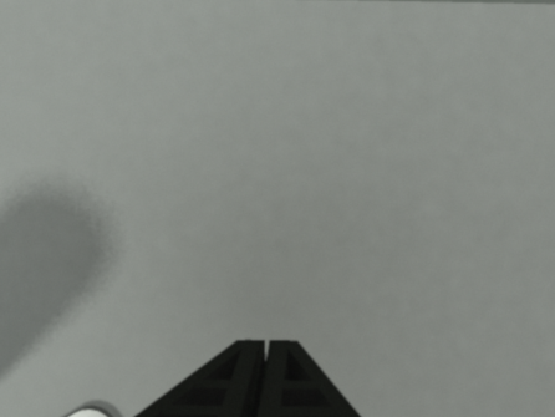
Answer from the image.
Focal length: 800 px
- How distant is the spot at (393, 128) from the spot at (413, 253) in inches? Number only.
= 1.6
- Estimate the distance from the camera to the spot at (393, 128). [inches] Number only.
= 9.8
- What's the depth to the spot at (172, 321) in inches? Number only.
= 10.5
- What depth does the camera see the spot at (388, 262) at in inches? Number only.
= 10.2
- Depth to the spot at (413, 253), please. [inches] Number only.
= 10.1
